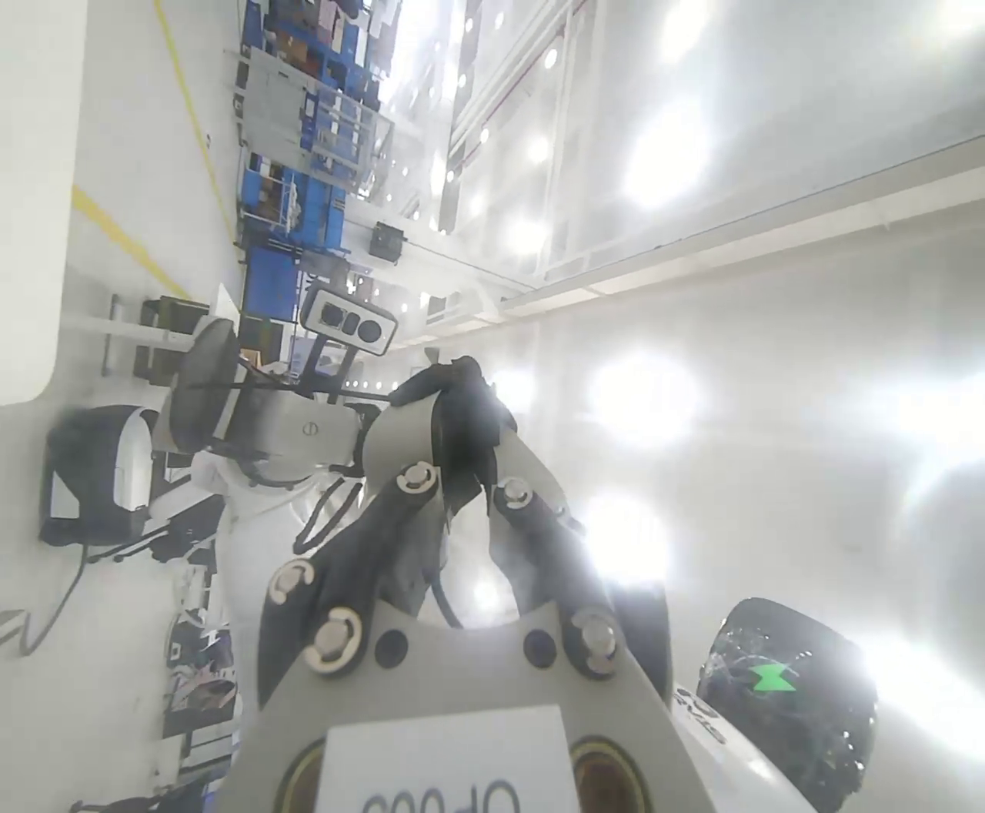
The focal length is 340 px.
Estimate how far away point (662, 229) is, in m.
4.120
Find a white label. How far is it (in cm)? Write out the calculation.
Position in the image: (483, 761)
Opposite edges: (324, 759), (569, 759)
Apparent size = 569 - 324 = 245 px
Real size ~ 3.6 cm
Distance from the camera = focal length * real size / apparent size = 340 * 3.6 / 245 = 5.0 cm
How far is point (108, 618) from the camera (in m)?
2.282
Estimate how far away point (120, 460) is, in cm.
164.4
